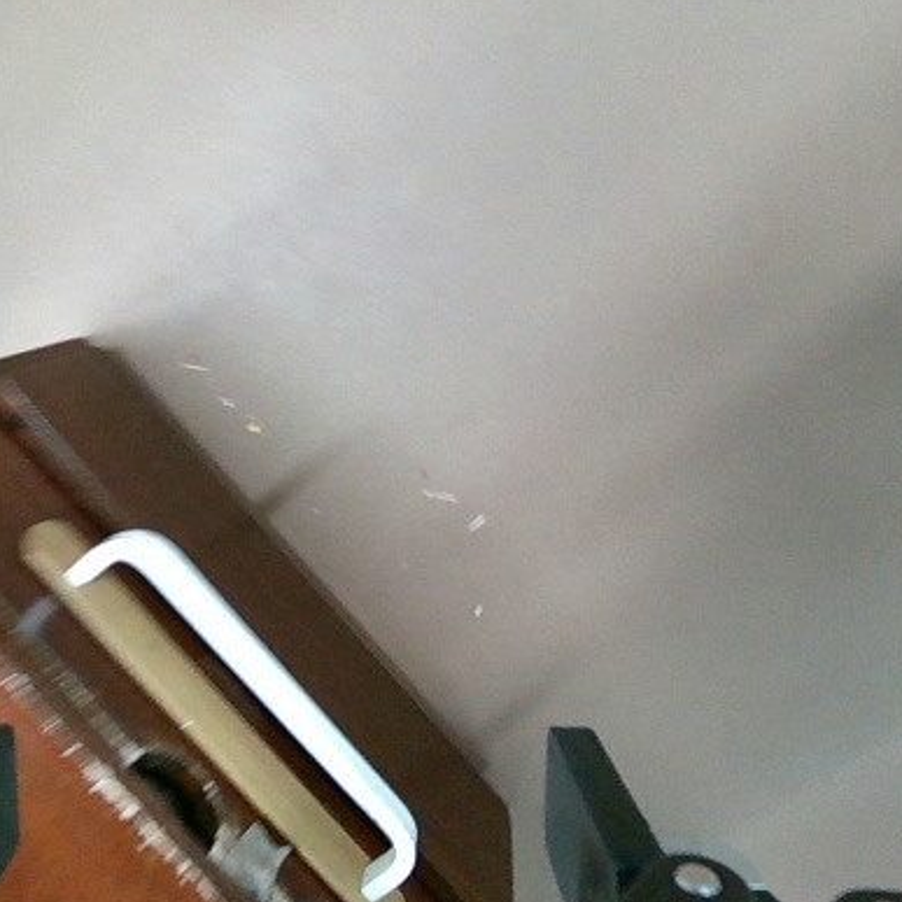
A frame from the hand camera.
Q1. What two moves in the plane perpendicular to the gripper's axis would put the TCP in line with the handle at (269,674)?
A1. 0.015 metres to the left; 0.045 metres down

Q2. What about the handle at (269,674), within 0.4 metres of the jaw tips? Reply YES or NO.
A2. YES

